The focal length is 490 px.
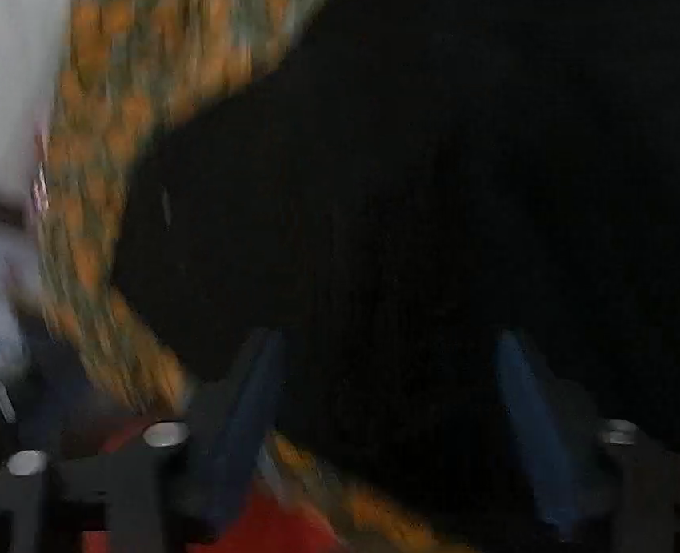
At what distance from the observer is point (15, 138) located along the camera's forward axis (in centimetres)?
91.3

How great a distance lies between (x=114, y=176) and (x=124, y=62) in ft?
0.554

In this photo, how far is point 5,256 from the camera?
1007 mm

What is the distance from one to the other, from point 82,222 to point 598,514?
0.546m

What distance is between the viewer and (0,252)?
3.276 feet

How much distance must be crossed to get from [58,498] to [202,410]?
31 mm

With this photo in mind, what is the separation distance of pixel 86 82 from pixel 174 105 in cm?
24.7

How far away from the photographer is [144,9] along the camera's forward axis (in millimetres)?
563

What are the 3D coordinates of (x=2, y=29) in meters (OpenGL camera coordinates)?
(-0.782, 0.512, -0.810)

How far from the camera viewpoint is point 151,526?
0.178ft

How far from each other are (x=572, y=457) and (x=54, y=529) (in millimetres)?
79

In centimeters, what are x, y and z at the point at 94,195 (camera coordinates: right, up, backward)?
(-27.2, 8.0, -48.9)

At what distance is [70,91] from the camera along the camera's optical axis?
56.4cm

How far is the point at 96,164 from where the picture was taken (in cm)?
50.3

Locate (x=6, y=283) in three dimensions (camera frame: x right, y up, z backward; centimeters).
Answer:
(-82.5, -4.6, -101.4)

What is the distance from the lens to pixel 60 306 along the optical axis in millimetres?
538

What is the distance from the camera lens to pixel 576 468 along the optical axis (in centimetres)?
6.6

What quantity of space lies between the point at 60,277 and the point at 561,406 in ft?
1.942
